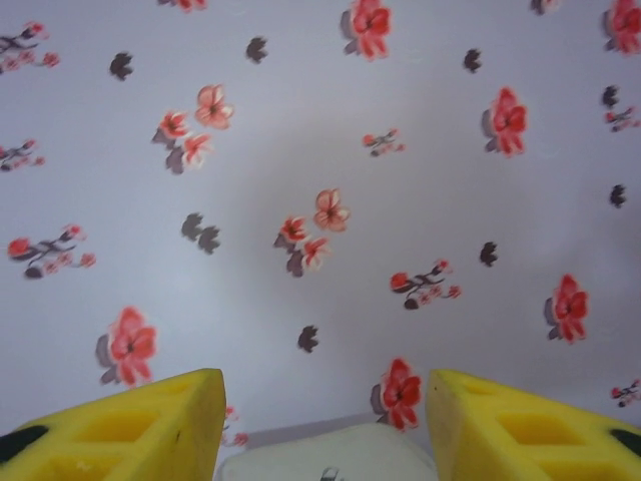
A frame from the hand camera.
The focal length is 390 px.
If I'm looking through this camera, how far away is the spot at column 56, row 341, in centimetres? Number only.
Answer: 56.9
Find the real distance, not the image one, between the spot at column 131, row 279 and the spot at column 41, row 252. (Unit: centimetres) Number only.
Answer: 13.3
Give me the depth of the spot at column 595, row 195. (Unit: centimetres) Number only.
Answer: 69.3
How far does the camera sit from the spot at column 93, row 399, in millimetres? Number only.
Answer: 572
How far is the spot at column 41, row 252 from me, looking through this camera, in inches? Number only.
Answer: 22.4
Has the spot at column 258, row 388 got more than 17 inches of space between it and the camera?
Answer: Yes.
